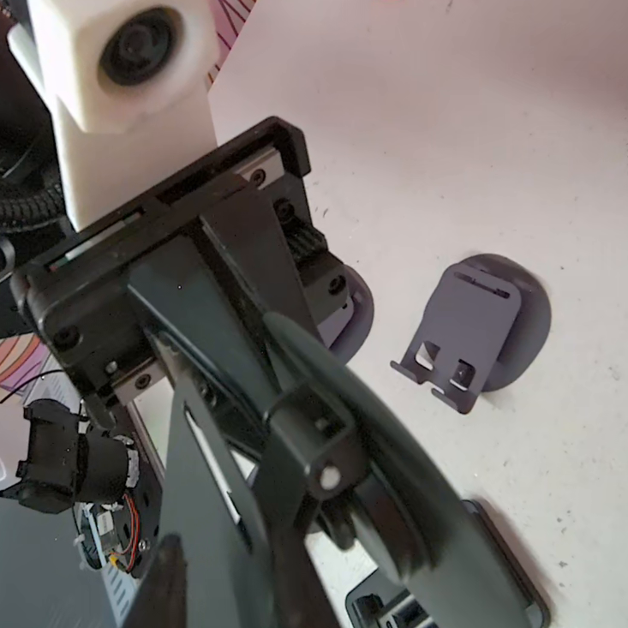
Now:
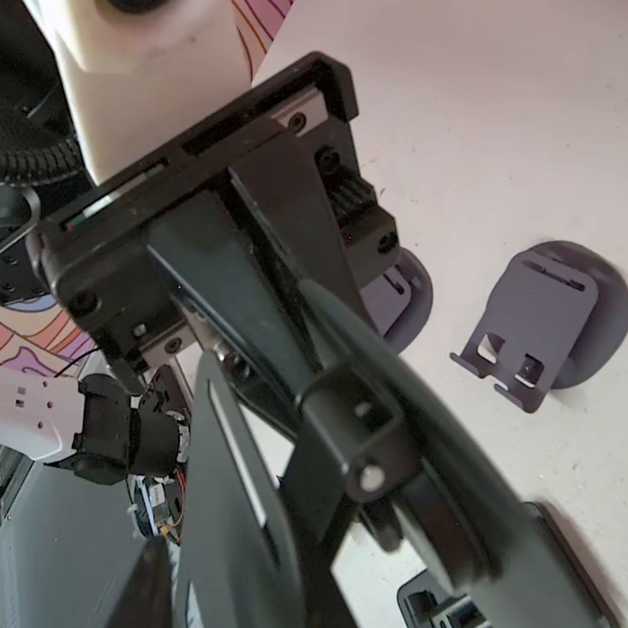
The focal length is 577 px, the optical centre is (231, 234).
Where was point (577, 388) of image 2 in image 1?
[506, 389]
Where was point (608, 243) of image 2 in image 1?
[529, 255]
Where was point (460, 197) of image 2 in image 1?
[397, 216]
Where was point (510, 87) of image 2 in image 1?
[440, 114]
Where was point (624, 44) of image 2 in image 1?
[537, 75]
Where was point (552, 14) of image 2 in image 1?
[475, 49]
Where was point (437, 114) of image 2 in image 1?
[375, 139]
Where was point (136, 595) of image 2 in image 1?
on the gripper
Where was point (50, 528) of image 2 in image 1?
out of view
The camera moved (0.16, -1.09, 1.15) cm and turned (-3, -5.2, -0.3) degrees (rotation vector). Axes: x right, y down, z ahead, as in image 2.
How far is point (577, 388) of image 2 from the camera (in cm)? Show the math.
Same point in image 1: (506, 389)
Lens distortion: small, but non-square pixels can throw off triangulation
Estimated depth ≈ 34.4 cm
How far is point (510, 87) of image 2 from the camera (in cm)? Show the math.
Same point in image 1: (440, 114)
Lens distortion: small, but non-square pixels can throw off triangulation
Estimated depth ≈ 44.4 cm
